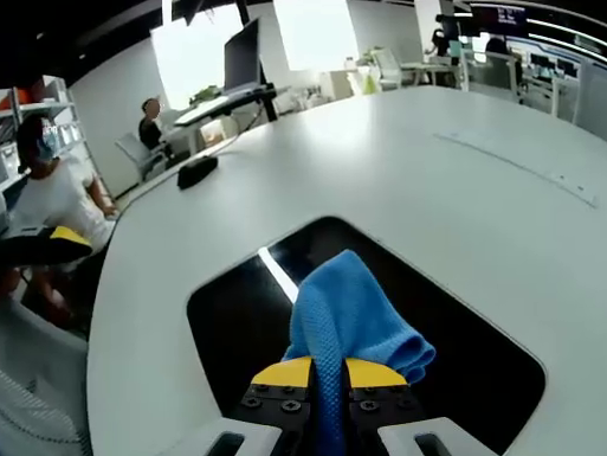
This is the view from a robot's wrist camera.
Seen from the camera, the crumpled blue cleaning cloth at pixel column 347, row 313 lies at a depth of 12 cm.
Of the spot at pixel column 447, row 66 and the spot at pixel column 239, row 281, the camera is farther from the spot at pixel column 447, row 66.
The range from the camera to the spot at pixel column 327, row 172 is 32 cm.
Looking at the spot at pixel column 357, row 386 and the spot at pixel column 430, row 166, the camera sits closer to the spot at pixel column 357, row 386.
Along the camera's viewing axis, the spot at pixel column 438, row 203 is 22 cm out.
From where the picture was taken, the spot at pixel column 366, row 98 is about 71 cm away.
